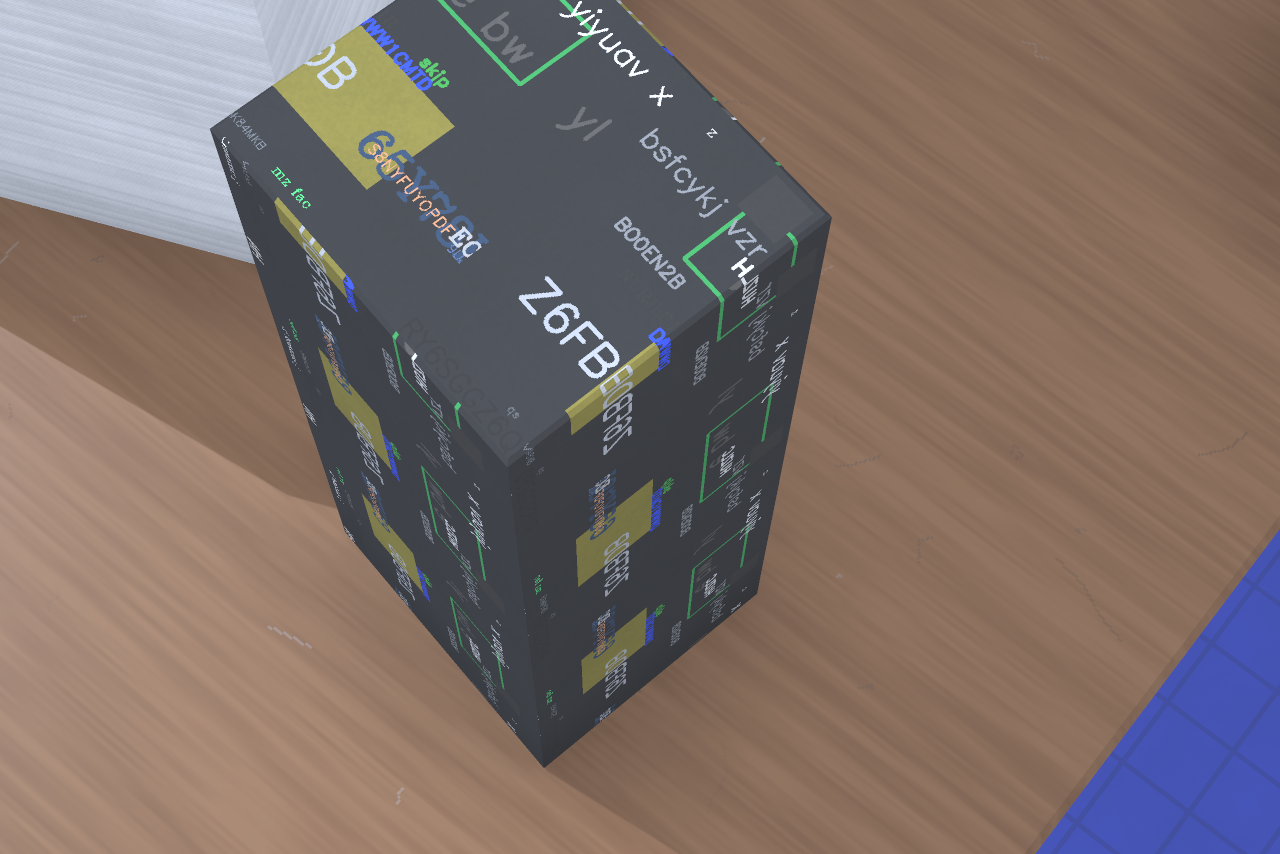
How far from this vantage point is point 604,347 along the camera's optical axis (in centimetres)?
33.8

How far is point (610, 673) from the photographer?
19.06 inches

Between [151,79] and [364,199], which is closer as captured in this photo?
[364,199]

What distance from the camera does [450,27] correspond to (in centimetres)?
35.9

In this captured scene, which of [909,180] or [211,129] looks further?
[909,180]

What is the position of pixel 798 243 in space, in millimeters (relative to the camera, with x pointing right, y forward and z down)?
(25, 347, -29)

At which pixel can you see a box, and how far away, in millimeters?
(534, 333), 339 millimeters

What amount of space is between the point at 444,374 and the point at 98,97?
19.6 cm

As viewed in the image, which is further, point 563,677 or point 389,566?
point 389,566

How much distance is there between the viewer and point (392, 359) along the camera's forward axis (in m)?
0.351

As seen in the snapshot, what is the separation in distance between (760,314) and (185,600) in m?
0.216

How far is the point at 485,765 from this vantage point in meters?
0.512

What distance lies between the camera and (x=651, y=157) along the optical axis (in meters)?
0.351

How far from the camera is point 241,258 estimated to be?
0.558 metres

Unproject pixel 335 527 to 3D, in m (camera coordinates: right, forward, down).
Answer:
(-0.073, 0.533, 0.024)

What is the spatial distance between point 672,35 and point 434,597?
0.601 feet

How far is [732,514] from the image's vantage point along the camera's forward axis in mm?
451

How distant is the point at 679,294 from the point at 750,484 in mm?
107
